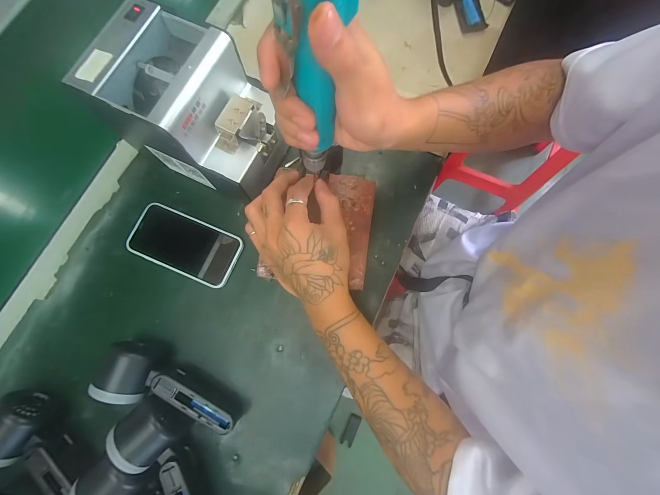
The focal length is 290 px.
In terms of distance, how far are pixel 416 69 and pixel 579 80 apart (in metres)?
0.24

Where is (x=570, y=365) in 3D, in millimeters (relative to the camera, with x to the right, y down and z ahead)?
(180, 89, 214)

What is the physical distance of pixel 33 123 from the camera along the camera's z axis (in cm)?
55.1

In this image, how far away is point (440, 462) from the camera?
0.26 m

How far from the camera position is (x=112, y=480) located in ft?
0.95

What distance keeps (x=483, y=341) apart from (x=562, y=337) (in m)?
0.08

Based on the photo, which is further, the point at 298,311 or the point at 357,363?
the point at 298,311

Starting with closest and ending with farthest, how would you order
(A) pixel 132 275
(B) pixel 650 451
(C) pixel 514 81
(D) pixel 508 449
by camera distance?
(B) pixel 650 451, (D) pixel 508 449, (C) pixel 514 81, (A) pixel 132 275

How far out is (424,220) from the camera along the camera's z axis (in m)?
0.57

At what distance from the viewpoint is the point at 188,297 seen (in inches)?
14.74

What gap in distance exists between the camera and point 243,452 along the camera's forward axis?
33.6cm

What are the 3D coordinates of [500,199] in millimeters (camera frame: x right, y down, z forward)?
(635, -177, 1063)

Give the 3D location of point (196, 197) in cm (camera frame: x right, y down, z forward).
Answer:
(-19.0, -7.1, 40.8)

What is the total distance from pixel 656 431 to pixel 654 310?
0.230 ft

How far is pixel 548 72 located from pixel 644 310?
250 millimetres

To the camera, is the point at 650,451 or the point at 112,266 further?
the point at 112,266

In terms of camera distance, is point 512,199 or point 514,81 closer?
point 514,81

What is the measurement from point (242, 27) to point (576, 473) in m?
0.66

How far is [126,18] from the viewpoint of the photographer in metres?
0.29

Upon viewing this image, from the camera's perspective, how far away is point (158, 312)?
37.4 cm

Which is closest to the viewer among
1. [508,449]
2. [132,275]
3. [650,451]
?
[650,451]

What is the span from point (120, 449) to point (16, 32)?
0.69 m

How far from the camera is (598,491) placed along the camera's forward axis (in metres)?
0.18
